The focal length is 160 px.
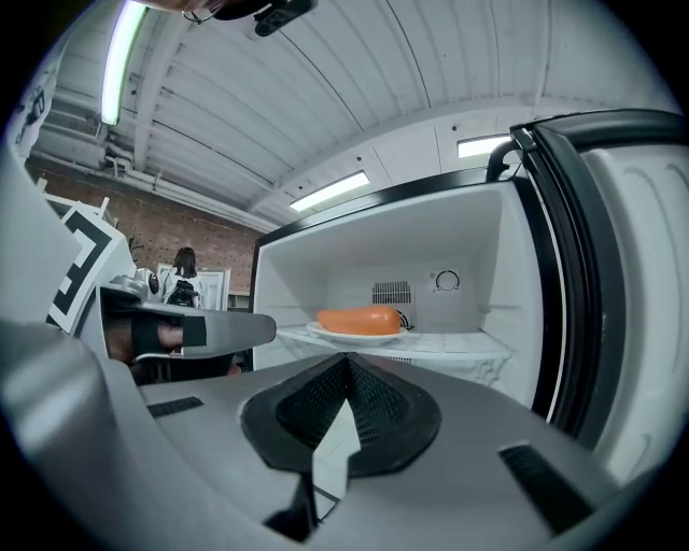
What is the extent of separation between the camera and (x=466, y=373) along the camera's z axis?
0.746 feet

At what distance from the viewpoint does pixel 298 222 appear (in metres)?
0.233

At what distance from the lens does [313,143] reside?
1.539m

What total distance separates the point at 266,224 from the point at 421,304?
9.605ft

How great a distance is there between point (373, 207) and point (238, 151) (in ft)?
7.734

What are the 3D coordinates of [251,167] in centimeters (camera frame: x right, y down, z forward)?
(-126.5, -142.6, 178.0)

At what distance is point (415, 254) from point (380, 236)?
10.0cm

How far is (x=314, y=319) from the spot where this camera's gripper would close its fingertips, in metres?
0.286

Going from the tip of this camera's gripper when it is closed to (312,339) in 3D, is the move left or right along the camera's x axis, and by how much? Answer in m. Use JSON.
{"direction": "left", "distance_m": 0.041}

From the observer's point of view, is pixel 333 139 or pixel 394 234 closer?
pixel 394 234

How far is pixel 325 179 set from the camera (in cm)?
212.5

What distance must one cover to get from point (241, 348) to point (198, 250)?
9.344 ft

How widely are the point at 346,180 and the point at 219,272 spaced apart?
170.8 centimetres

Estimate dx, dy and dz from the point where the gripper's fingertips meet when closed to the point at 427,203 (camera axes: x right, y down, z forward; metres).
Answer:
(0.089, -0.122, 0.038)

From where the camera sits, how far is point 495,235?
13.8 centimetres

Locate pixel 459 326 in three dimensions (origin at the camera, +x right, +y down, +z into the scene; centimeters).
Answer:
(21.3, 10.0, 26.2)

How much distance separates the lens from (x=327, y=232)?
21.6 cm

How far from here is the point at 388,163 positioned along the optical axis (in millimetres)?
1805

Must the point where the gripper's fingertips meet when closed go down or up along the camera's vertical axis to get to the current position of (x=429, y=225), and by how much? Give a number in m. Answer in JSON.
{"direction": "up", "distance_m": 0.111}

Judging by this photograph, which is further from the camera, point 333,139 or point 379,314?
point 333,139

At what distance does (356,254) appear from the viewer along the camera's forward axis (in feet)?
0.978

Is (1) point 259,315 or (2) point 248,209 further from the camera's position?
(2) point 248,209

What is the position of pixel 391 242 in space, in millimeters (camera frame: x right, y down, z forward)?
(69, -47, 239)

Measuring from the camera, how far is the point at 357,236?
0.223 m

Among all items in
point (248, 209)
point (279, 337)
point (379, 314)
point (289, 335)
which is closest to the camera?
point (379, 314)

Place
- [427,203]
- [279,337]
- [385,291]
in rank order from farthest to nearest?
[385,291], [279,337], [427,203]

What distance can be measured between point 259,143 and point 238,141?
0.264 meters
